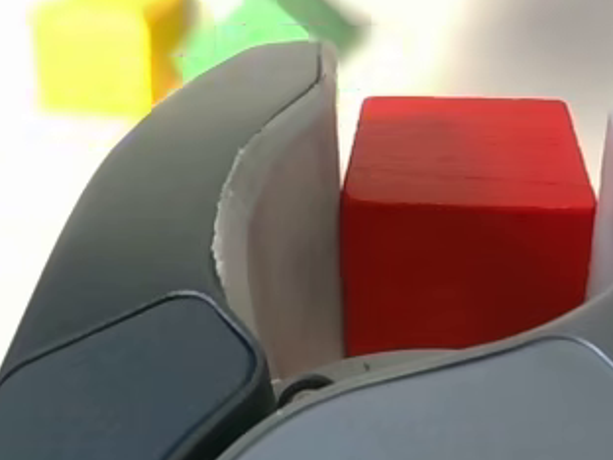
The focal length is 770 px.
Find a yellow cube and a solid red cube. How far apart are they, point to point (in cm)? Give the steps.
Yellow cube: pixel (107, 40), depth ~ 24.4 cm
Solid red cube: pixel (443, 217), depth ~ 11.2 cm
Difference in the image plane ~ 9.7 cm
Depth difference = 24.4 - 11.2 = 13.2 cm
Distance = sqrt(difference in the image plane**2 + depth difference**2) = sqrt(9.7**2 + 13.2**2) = 16.4 cm
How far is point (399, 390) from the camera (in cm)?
6.0
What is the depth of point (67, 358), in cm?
6.9
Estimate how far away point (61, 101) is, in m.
0.26
